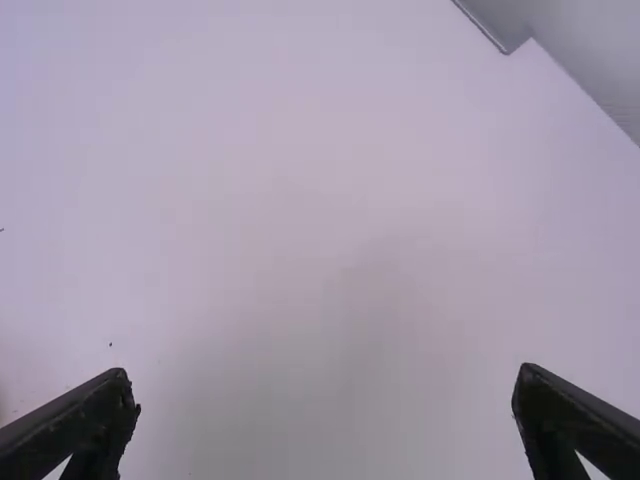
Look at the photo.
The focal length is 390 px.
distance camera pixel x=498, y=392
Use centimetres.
20.3 cm
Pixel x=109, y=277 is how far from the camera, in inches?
7.0 in
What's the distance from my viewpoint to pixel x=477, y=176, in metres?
0.233 m
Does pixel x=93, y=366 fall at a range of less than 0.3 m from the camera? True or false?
true
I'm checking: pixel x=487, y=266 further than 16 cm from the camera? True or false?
true
